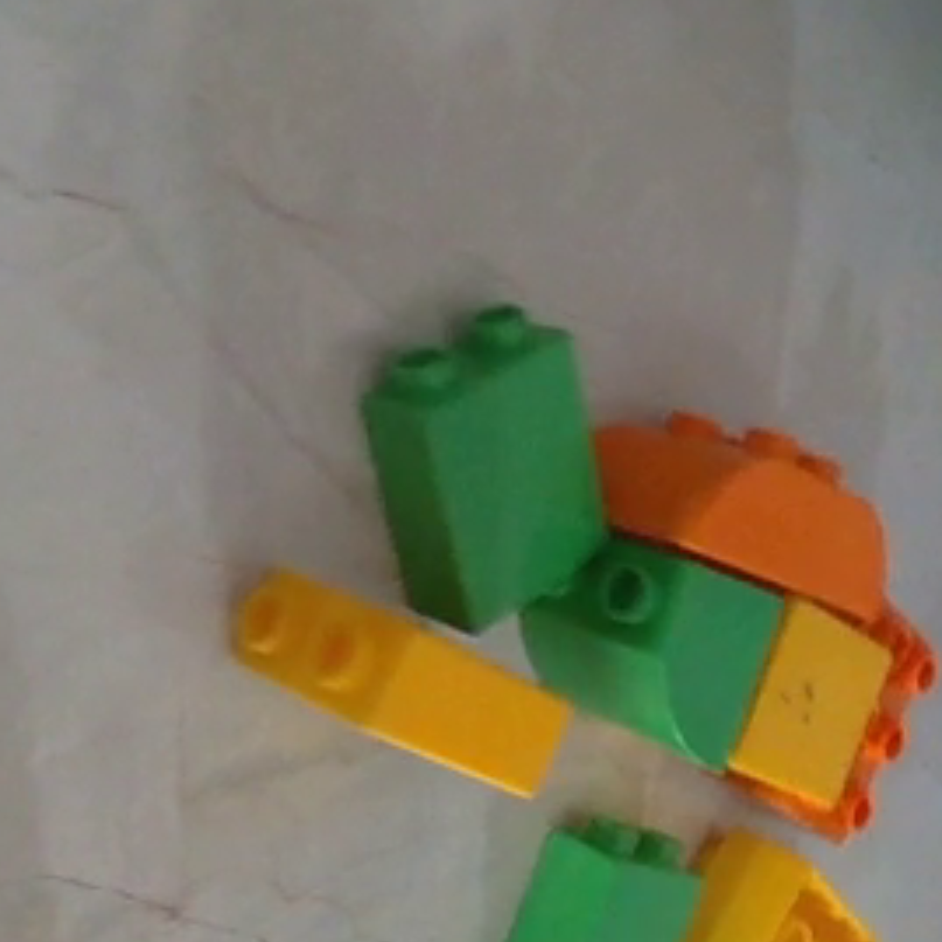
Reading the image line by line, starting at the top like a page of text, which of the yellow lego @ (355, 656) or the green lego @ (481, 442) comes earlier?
the green lego
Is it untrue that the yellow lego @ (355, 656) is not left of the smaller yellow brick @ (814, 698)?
yes
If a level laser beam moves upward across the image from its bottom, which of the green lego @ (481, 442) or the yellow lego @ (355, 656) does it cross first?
the yellow lego
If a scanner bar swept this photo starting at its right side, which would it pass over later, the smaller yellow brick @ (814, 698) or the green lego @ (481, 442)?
the green lego
